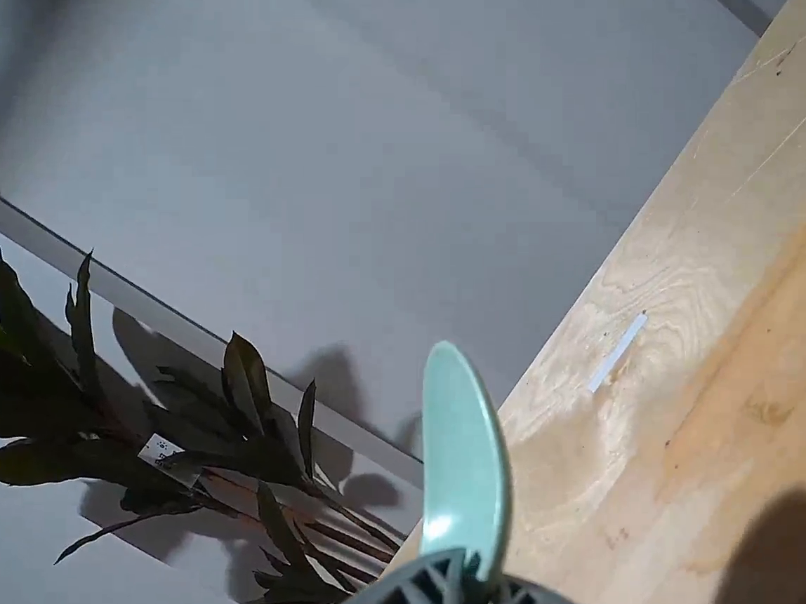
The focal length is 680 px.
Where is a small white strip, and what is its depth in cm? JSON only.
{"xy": [636, 327], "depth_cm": 32.0}
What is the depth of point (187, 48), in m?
1.503
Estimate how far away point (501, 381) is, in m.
1.772
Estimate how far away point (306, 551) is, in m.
1.455
